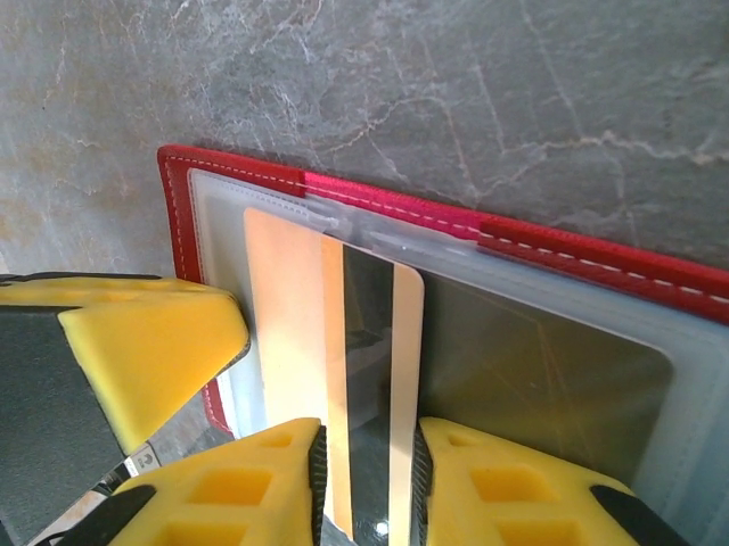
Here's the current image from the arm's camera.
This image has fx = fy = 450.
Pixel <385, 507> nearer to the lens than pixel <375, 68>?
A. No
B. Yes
A.

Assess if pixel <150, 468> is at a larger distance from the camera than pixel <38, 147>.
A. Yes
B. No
A.

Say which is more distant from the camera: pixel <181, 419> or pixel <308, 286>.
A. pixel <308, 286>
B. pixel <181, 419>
B.

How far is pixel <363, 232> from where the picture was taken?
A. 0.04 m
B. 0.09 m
B.

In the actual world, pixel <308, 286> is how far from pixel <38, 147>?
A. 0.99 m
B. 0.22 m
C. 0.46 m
B.

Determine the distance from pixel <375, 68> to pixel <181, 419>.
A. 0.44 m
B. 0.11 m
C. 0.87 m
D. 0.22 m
D.

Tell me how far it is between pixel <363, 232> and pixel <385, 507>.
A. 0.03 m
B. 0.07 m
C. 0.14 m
B.

